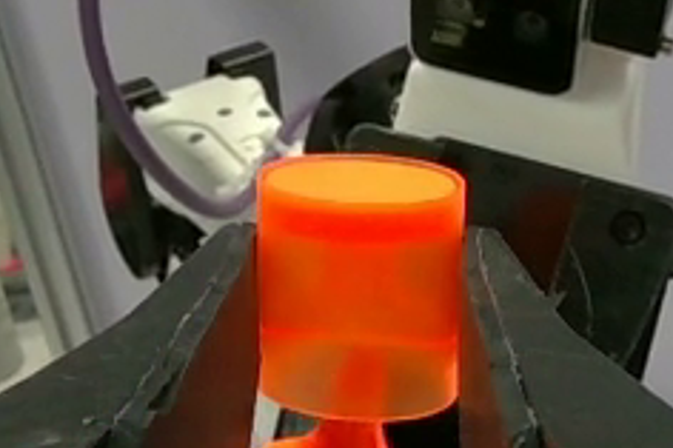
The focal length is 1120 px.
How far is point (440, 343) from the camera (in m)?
0.135
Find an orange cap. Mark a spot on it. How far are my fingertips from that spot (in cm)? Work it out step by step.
Where the fingertips would meet: at (357, 258), depth ≈ 14.9 cm
Orange cap: at (360, 235), depth ≈ 13.0 cm
Ahead = object depth − fingertip depth = 13.0 − 14.9 = -1.9 cm
Right of the fingertips ≈ 0.1 cm
Down from the fingertips ≈ -0.5 cm
Distance = √(ahead² + right² + down²) = √((-1.9)² + 0.1² + (-0.5)²) = 2.0 cm
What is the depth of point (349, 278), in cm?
13.1
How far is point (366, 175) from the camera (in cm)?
14.4
